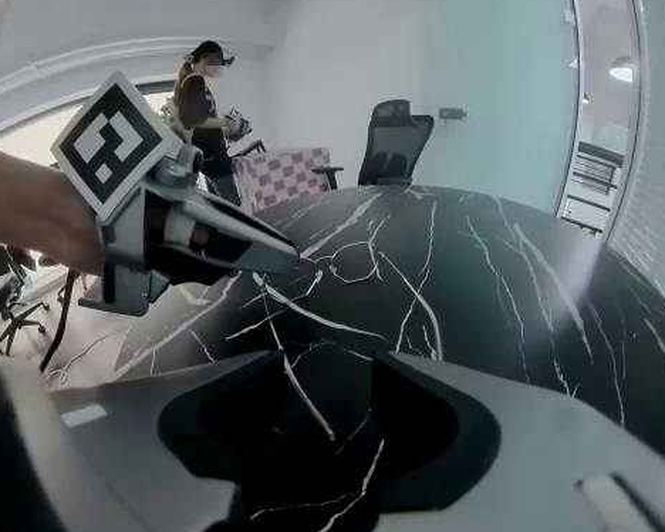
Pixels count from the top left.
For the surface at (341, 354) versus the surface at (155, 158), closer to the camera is the surface at (155, 158).
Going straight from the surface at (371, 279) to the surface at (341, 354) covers 104 mm.
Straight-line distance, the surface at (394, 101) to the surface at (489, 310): 1450 mm.
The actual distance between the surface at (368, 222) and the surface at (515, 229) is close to 278 mm.
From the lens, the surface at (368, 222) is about 381 mm away.
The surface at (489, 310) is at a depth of 189 mm.
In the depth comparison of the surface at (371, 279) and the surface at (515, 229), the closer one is the surface at (371, 279).
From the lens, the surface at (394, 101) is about 1124 mm away.
